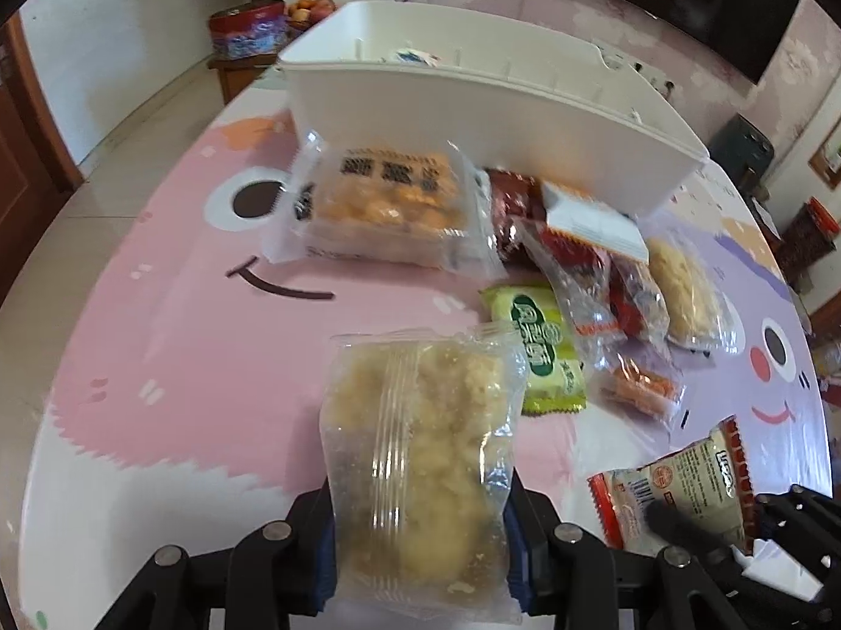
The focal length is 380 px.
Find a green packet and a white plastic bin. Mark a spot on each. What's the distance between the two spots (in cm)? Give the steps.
Green packet: at (541, 345), depth ≈ 17.7 cm
White plastic bin: at (480, 108), depth ≈ 18.9 cm
Gap across the image ≈ 15.1 cm
Depth gap = 18.9 − 17.7 = 1.2 cm
Total distance = √(gap across the image² + depth gap²) = √(15.1² + 1.2²) = 15.1 cm
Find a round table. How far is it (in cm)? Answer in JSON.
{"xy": [176, 333], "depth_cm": 18.1}
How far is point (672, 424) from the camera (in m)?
0.19
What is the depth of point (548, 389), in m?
0.17
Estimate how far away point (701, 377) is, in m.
0.20
